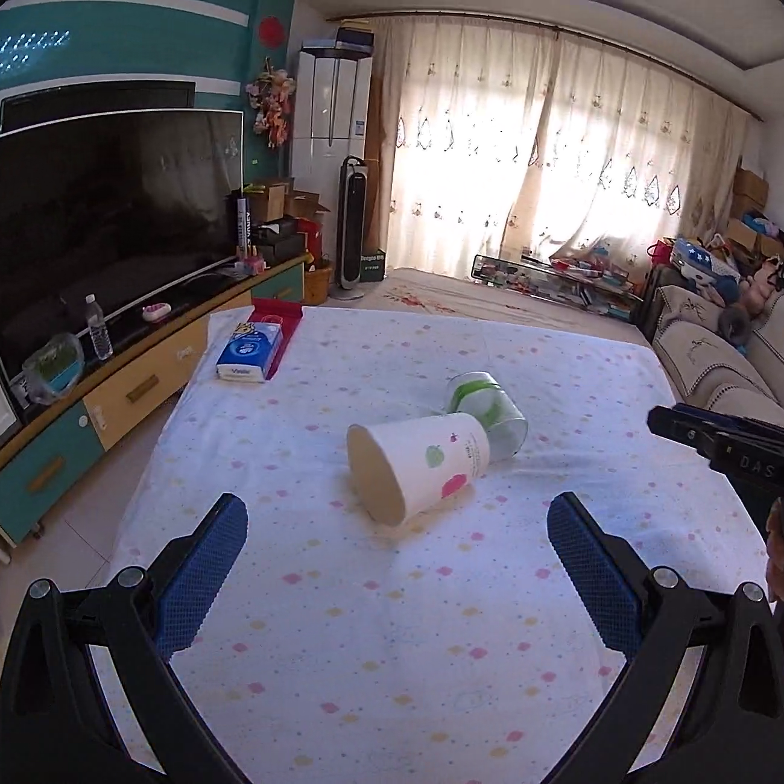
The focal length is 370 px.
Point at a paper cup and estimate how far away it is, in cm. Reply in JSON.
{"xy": [404, 467], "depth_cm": 22.0}
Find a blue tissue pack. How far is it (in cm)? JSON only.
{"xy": [246, 357], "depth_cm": 35.8}
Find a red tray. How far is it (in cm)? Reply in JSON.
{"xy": [290, 311], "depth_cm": 44.5}
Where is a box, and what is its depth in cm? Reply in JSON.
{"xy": [371, 262], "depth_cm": 261.8}
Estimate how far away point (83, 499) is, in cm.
93.5
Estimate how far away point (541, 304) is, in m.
2.223
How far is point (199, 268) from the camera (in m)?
1.609
